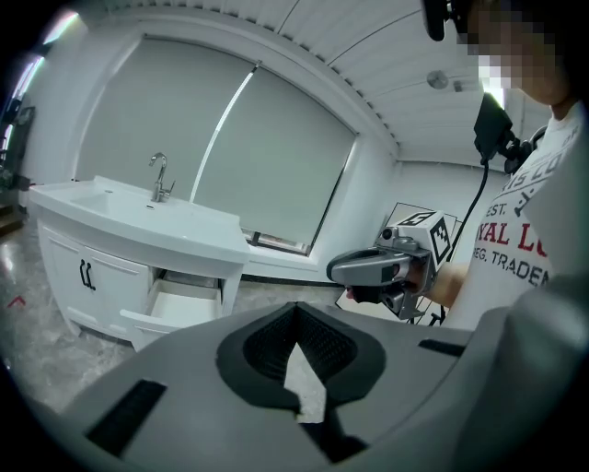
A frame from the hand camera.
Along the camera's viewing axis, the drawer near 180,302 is 42.4 cm out.
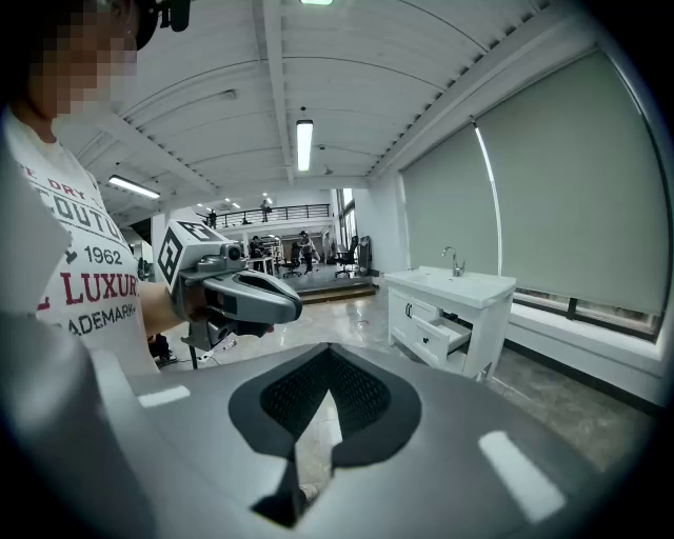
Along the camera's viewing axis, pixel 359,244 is 483.0 cm out.
